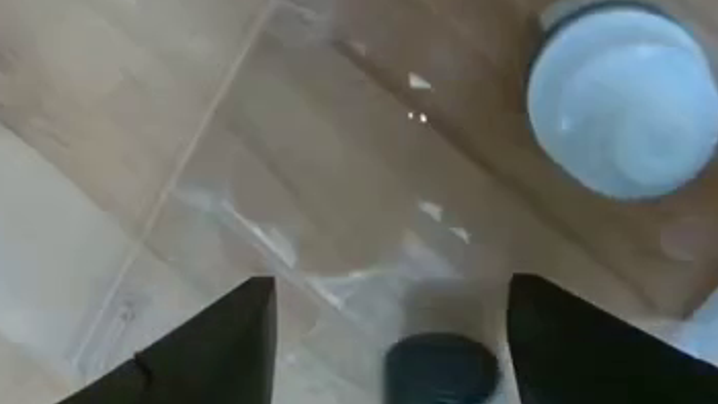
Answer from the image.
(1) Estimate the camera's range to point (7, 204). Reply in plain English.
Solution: Around 13.4 cm.
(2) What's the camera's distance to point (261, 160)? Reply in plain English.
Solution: Roughly 11.8 cm from the viewpoint.
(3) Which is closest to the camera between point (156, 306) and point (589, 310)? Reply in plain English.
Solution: Going with point (589, 310).
